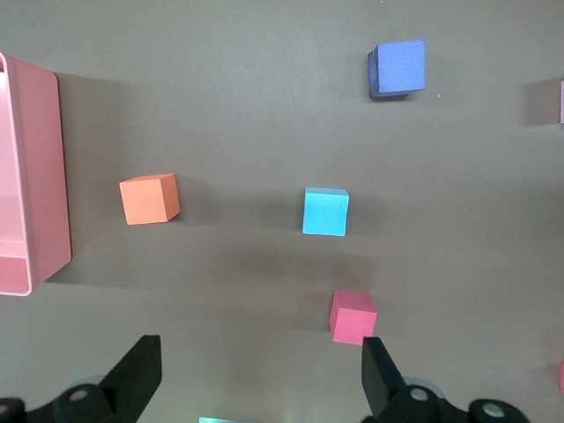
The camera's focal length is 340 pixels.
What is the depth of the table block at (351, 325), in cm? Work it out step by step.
True span ≈ 8.0 cm
Endpoints: (349, 343), (356, 293)
Span in pixels = √((356 - 349)² + (343 - 293)²) = 50 px
Distance = focal length × true span / span in pixels = 340 × 8.0 / 50 = 54.4 cm
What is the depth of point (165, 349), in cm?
61.1
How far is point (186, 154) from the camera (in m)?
0.522
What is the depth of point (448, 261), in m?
0.550
